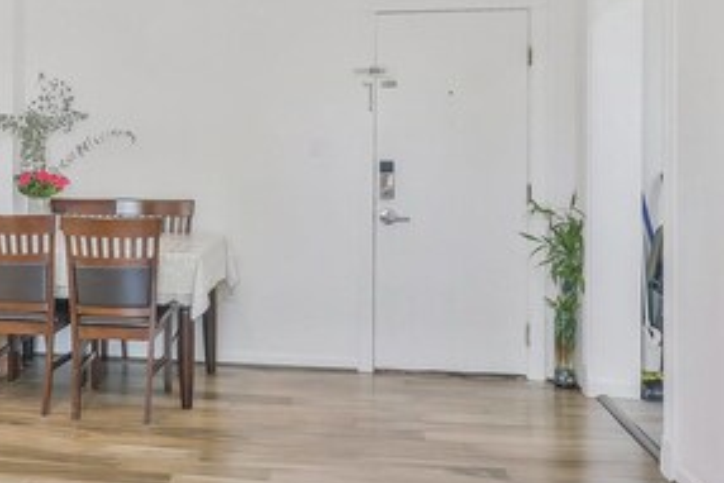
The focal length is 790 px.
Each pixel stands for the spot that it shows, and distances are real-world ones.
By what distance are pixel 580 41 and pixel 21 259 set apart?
3.09 m

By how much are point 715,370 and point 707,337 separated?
0.11 m

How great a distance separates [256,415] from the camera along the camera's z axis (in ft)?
12.4

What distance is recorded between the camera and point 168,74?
446 cm

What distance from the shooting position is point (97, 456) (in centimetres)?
316

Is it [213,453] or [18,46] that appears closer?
[213,453]

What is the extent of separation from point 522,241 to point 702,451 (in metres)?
1.68

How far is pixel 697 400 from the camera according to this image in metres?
3.22

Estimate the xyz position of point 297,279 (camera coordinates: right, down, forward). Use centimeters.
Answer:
(-40, 21, 461)

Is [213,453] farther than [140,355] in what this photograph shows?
No

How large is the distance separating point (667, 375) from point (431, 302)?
1455mm

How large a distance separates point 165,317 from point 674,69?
2.41 meters

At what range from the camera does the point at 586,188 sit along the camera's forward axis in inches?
171

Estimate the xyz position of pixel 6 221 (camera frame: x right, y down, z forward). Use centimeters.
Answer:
(-164, -9, 341)

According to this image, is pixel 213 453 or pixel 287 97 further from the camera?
pixel 287 97

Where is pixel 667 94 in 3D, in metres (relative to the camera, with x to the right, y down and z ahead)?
(1.15, -0.59, 3.32)

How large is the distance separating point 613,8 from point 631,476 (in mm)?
2231

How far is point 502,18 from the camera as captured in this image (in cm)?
453

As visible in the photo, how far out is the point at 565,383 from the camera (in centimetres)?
458

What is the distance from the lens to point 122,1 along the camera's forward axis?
14.4 ft

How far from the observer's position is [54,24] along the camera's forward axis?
4.39 metres
